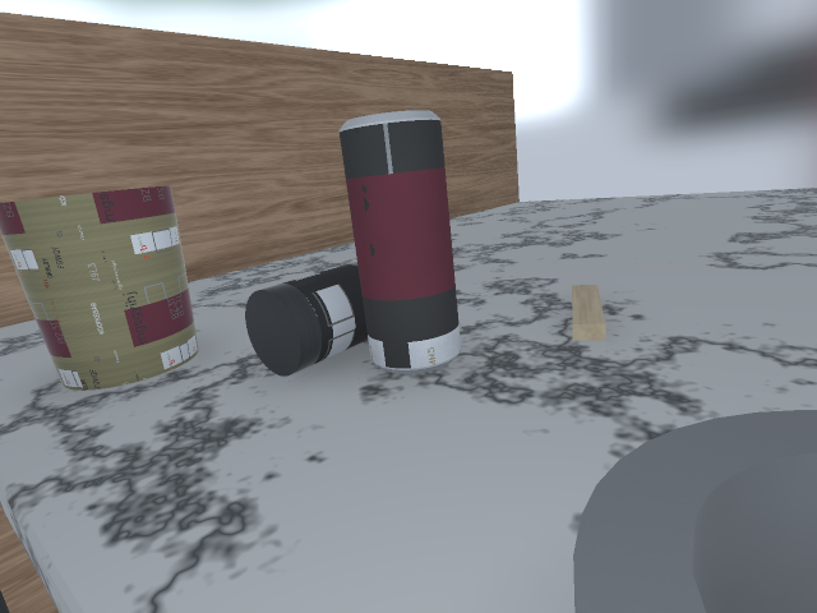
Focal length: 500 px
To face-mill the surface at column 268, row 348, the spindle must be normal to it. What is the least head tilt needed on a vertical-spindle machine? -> Approx. 90°.
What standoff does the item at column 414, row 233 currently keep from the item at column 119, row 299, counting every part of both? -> Approx. 12.5 cm.
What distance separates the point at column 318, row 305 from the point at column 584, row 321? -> Approx. 15.5 cm.
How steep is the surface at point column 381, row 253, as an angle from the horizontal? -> Approx. 90°.
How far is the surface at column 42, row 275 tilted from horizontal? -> Approx. 87°.
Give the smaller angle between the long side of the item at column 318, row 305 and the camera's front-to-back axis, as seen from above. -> Approx. 42°.
